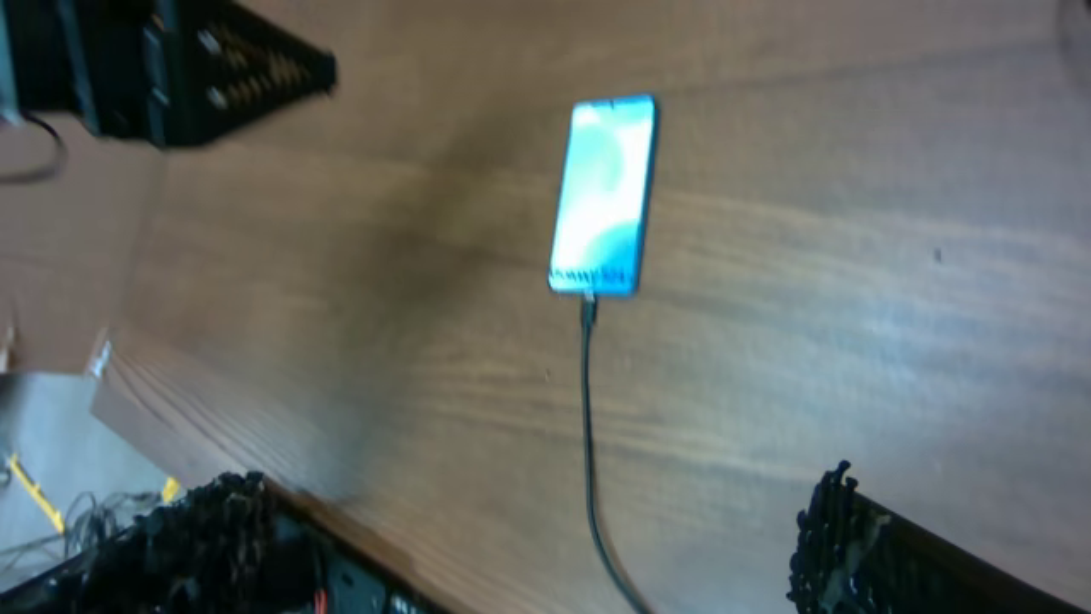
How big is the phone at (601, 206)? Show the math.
True span ≈ 16.0 cm
Edges: (591, 294), (615, 100)
Apparent span = √((615 - 591)² + (294 - 100)²) = 195 px
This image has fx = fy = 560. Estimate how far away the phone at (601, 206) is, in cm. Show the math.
Depth = focal length × true span / apparent span = 560 × 16.0 / 195 = 45.9 cm
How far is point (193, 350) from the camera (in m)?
0.715
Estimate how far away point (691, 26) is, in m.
0.434
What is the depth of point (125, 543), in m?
0.067
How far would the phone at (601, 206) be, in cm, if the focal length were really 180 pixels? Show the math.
Depth = focal length × true span / apparent span = 180 × 16.0 / 195 = 14.8 cm
